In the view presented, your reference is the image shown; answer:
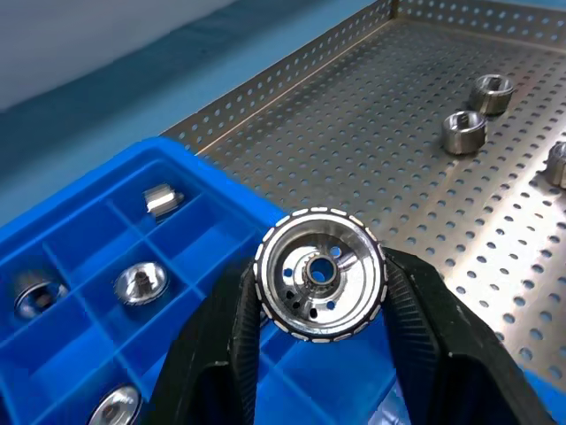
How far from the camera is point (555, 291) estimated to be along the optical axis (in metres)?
0.220

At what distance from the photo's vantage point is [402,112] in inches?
15.09

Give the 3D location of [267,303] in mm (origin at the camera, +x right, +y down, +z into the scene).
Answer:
(-4, 24, 93)

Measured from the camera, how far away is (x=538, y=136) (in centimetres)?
32.7

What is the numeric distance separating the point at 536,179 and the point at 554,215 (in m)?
0.042

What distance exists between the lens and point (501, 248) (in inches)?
9.81

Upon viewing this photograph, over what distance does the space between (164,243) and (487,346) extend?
21.7cm

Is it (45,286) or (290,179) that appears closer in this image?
(45,286)

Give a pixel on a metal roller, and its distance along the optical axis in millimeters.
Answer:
(320, 272), 99 millimeters

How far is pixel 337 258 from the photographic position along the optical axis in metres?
0.099

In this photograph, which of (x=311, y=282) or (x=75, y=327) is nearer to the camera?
(x=311, y=282)

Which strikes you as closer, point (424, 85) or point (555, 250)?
point (555, 250)

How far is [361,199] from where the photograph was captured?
0.304 metres

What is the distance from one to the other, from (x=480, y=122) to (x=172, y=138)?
0.973ft

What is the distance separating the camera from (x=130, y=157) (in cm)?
26.3

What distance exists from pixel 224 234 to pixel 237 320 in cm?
19.9

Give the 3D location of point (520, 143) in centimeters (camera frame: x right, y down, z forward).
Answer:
(22.3, -6.7, 32.2)

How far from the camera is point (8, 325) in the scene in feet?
0.718
